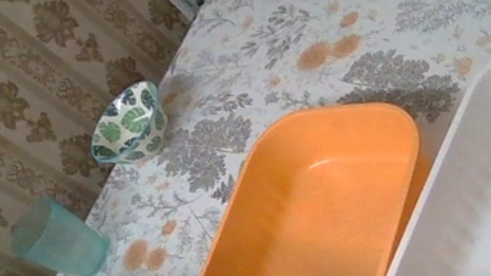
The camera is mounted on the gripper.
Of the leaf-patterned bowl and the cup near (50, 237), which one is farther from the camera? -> the leaf-patterned bowl
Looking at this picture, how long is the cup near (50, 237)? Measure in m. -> 0.111 m
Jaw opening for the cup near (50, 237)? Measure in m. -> 0.066 m
